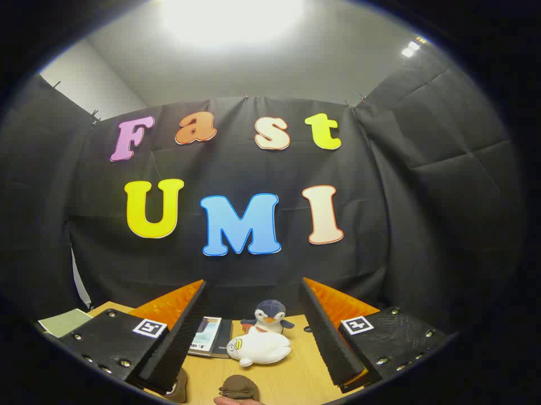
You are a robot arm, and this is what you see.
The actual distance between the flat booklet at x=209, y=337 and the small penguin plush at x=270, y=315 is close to 224 millimeters.
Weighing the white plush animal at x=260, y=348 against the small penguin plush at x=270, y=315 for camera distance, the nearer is the white plush animal.
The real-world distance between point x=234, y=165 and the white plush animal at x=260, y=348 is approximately 851 millimeters.
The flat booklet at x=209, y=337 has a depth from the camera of 409 millimeters.
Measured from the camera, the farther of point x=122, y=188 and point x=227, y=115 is point x=227, y=115.
